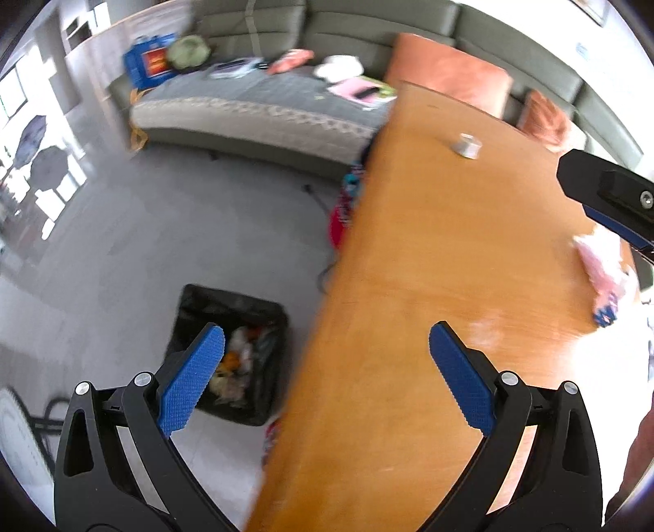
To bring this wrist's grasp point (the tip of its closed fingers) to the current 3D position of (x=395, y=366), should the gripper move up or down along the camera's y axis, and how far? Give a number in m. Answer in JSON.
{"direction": "down", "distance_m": 0.046}

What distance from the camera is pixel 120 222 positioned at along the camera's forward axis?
3.264 feet

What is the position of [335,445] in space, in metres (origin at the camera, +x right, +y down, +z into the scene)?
(0.005, 0.133, 0.147)

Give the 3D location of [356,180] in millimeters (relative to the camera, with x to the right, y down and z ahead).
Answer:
(70, -208, 622)

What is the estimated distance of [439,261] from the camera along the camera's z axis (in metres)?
0.223

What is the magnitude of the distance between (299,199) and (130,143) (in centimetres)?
122.5

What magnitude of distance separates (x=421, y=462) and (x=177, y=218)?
1.233 metres

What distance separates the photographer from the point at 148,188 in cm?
110.1

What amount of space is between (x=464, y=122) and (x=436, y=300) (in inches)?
13.99

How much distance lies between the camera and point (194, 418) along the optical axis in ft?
2.135

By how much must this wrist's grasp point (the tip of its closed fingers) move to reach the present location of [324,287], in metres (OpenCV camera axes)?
(-0.017, 0.059, 0.790)

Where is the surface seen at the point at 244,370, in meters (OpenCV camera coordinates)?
(-0.267, 0.343, 0.717)

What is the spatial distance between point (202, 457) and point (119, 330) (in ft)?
2.021

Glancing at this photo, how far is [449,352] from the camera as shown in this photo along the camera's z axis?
8.8 cm

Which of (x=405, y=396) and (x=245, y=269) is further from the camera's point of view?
(x=245, y=269)

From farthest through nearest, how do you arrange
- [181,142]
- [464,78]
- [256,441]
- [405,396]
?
[181,142] > [464,78] > [256,441] > [405,396]

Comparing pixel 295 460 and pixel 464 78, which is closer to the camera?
pixel 295 460

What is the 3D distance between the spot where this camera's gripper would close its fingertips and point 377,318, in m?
0.076

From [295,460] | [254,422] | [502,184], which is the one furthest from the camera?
[254,422]

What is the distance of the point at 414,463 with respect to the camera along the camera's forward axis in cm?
14.1

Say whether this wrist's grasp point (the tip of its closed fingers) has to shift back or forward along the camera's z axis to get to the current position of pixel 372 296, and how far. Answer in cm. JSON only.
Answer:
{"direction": "forward", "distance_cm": 7.3}

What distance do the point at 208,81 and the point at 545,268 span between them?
1376mm

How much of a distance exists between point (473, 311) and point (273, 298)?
0.769m

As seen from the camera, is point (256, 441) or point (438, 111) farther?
point (256, 441)

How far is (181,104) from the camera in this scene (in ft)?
2.631

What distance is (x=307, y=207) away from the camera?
42.61 inches

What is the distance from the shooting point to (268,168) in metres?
1.176
